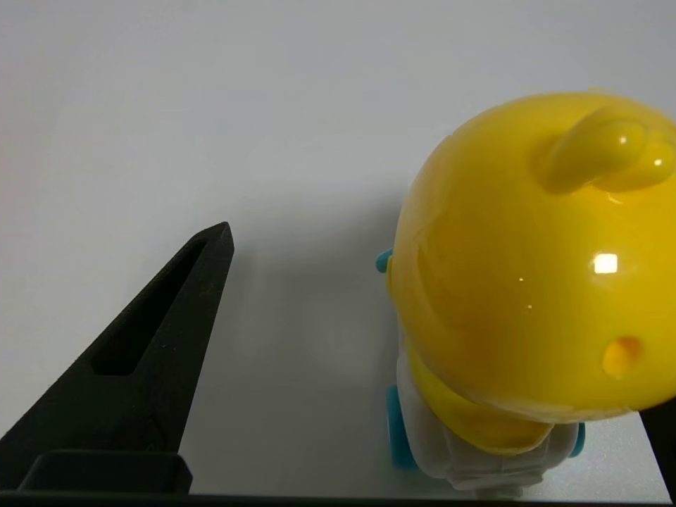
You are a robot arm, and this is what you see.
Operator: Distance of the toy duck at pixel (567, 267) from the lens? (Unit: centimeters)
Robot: 6.1 cm
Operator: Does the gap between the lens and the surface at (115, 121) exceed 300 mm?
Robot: no
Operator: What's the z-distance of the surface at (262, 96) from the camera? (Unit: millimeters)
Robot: 221 mm
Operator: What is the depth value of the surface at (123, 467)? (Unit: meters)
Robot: 0.058 m
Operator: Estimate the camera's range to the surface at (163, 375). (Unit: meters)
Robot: 0.081 m
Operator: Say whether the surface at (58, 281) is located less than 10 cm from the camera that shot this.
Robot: no
